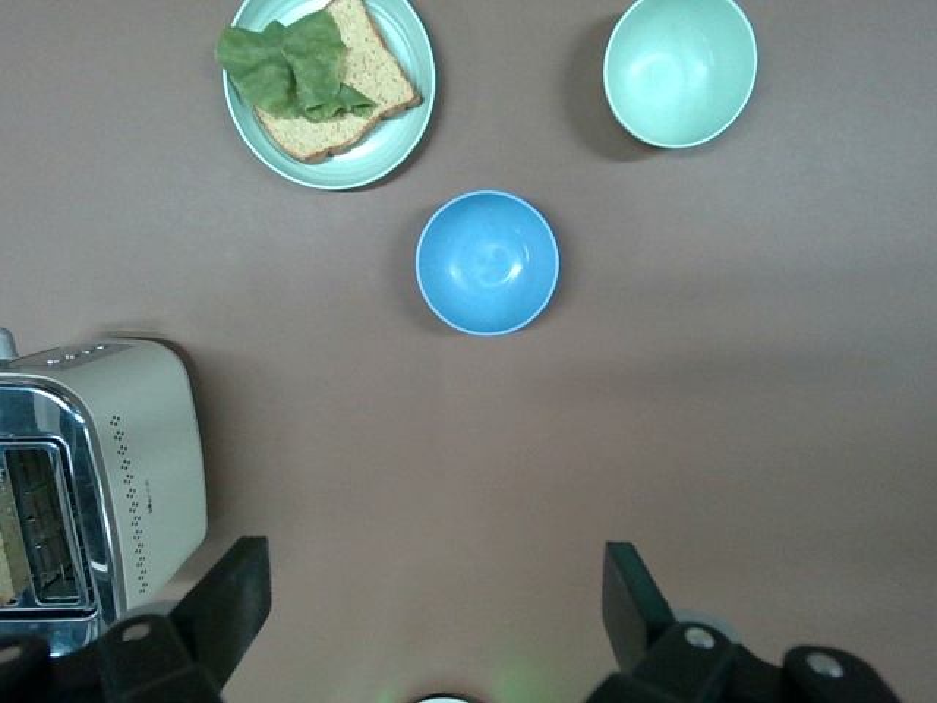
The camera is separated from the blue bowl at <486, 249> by 22 inches.
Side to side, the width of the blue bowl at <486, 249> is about 5 inches.
